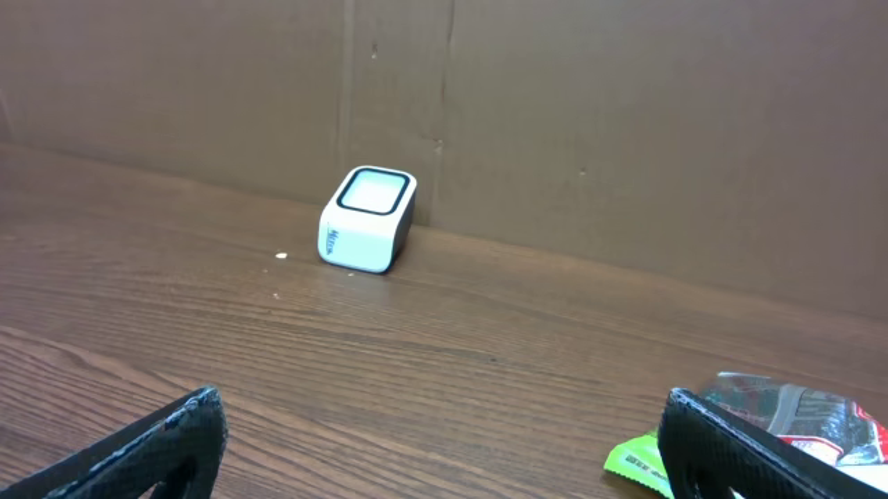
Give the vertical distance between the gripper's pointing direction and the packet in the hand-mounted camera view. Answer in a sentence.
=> The gripper-frame vertical offset from the gripper line to the packet comes out to 14.7 centimetres down.
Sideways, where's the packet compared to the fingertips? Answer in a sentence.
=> The lateral offset of the packet from the gripper fingertips is 24.0 centimetres to the right.
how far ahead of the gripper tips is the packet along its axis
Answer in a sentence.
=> Ignoring sideways offset, the packet is ahead of the fingertips along the gripper's axis by 14.1 centimetres.
